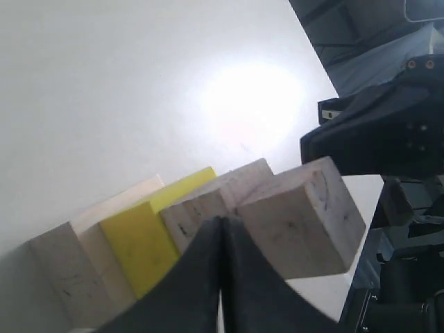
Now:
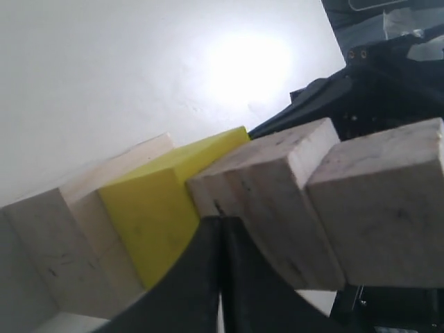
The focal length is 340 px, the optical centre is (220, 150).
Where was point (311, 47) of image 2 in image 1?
[302, 86]
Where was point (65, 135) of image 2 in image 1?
[78, 180]
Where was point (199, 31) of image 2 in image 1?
[192, 84]
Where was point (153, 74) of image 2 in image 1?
[152, 124]
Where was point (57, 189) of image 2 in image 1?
[69, 222]
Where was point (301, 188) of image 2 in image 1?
[230, 210]
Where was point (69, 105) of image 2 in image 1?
[80, 156]
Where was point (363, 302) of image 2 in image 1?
[365, 328]
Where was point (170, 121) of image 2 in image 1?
[167, 163]
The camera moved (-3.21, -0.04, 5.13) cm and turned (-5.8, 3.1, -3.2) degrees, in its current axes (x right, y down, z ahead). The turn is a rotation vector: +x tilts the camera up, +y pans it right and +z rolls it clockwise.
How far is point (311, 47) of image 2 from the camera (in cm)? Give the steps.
Match in image 1: (302, 86)
Lens distortion: small
Without the rotation = (302, 86) rotated by (5.8, -3.1, 3.2) degrees = (289, 55)
Parallax in x = 289 - 311 = -22 px
Pixels from centre = 289 - 220 = 69 px
Depth = (focal length × move right - pixels from centre × move ahead) / parallax = (340 × (-3.21) - 69 × 5.13) / (-22) = (-1091.4 - 353.97) / (-22) = -1445.37 / (-22) = 65.7 cm
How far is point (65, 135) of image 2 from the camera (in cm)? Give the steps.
Match in image 1: (78, 180)
Lens distortion: small
Without the rotation = (78, 180) rotated by (5.8, -3.1, 3.2) degrees = (56, 137)
Parallax in x = 56 - 65 = -9 px, too small to triangulate
Depth by eye ≈ 25.1 cm
